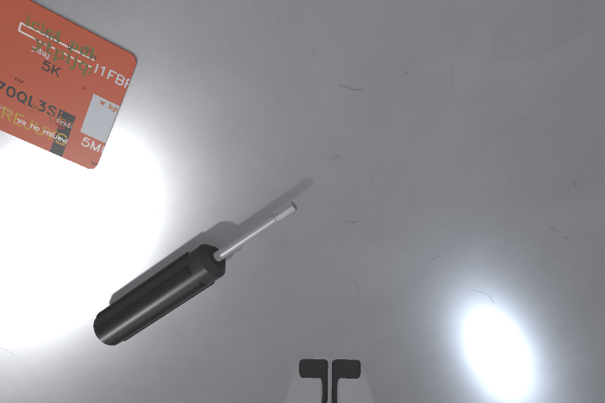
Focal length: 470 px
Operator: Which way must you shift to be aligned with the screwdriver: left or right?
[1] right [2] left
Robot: 2
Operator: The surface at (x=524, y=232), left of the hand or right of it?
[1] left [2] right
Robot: 2
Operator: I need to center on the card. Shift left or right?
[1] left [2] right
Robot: 1
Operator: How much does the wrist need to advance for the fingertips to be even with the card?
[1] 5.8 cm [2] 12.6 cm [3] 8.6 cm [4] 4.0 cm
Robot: 3
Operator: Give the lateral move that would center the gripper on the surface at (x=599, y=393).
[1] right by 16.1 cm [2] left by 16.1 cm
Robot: 1
